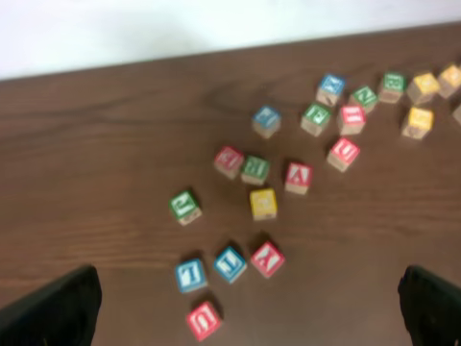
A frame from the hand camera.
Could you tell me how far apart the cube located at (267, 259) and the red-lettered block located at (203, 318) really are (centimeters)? 9.9 centimeters
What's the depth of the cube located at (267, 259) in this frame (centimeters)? 37.4 centimeters
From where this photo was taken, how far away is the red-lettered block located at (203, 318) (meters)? 0.353 meters
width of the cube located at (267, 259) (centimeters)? 3.1 centimeters
